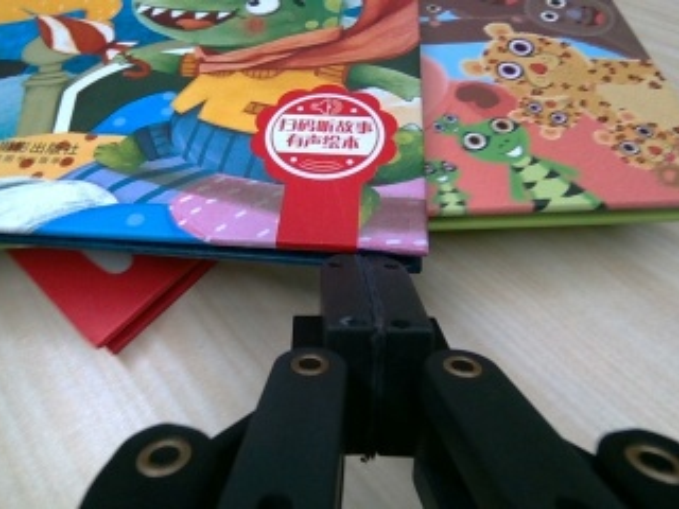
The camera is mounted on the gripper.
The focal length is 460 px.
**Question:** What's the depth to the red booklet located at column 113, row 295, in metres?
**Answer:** 0.131 metres

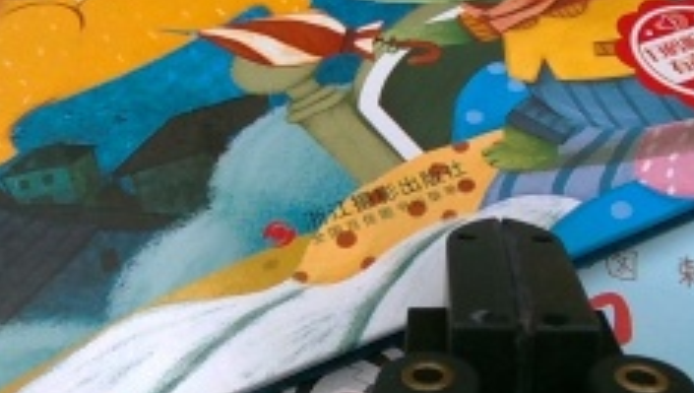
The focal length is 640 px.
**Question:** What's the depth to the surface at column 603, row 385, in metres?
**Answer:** 0.060 metres

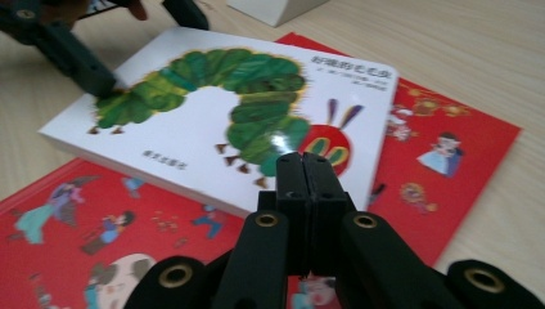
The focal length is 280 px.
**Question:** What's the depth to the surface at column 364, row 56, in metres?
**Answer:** 0.226 metres

